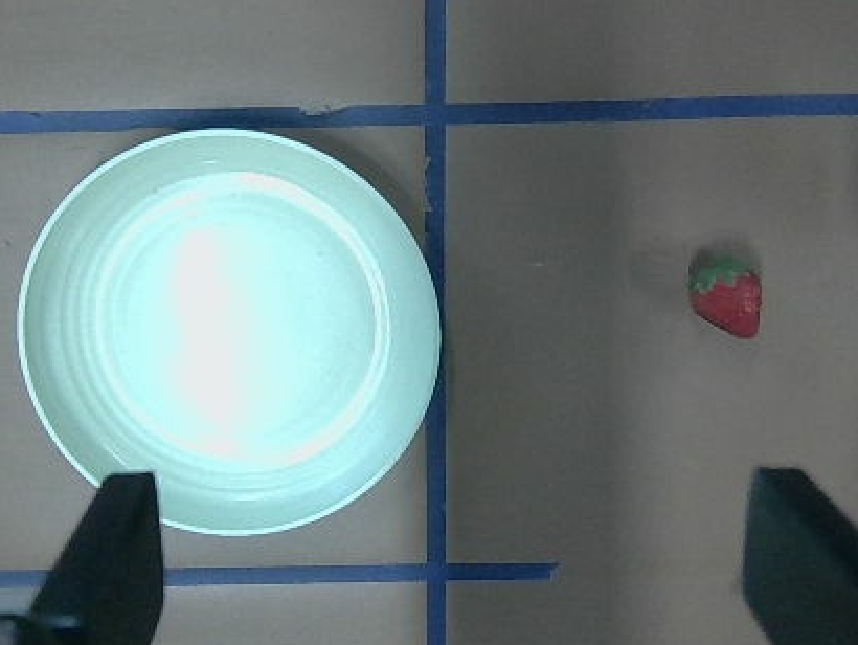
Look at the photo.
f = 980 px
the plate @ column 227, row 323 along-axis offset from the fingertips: 31.1 centimetres
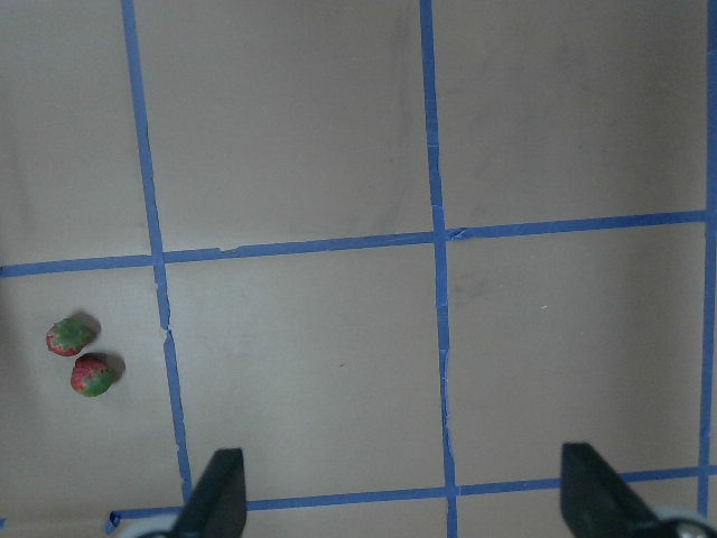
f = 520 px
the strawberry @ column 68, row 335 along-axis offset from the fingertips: 27.2 centimetres
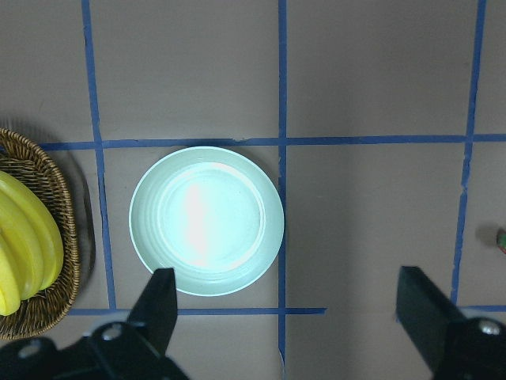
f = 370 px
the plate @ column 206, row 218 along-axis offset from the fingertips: 32.2 centimetres
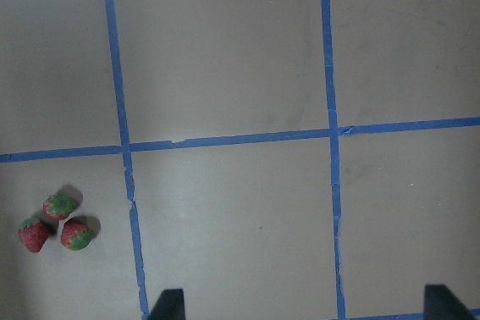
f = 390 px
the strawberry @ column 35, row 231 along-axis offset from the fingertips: 28.0 centimetres
